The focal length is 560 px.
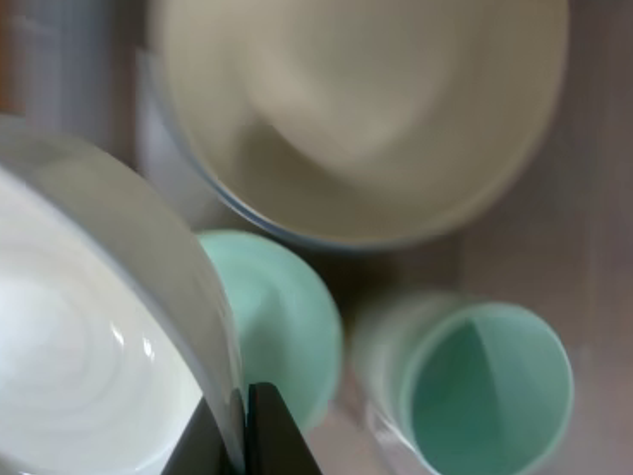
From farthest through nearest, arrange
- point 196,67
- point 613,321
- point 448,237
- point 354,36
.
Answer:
point 613,321, point 448,237, point 354,36, point 196,67

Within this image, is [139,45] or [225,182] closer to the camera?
[225,182]

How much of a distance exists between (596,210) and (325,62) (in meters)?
0.220

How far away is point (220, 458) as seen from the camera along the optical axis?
0.224 feet

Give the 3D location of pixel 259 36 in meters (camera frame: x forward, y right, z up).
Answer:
(0.307, -0.032, 0.113)

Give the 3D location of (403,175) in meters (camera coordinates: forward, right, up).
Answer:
(0.336, 0.050, 0.037)

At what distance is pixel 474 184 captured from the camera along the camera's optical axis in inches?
12.47

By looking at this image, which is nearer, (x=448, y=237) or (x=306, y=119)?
(x=306, y=119)

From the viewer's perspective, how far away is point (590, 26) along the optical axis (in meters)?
0.394

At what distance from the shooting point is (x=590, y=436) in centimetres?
42.3

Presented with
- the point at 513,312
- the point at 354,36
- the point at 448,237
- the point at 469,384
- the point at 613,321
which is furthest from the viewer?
the point at 613,321

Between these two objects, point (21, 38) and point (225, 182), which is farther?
point (21, 38)

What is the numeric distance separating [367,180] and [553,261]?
0.153m

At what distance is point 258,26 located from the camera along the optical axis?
0.305 m

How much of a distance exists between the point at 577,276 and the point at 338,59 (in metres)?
0.227

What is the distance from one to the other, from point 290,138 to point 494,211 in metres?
0.151

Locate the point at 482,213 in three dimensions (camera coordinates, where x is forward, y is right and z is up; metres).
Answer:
(0.383, 0.108, 0.016)

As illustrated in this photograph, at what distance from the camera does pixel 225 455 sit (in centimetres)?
7.0

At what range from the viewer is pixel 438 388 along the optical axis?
0.299 meters

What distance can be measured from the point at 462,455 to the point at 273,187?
15.7cm

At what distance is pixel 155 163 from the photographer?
1.052 ft

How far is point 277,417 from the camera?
0.080m

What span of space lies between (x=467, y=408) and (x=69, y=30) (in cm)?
29.7
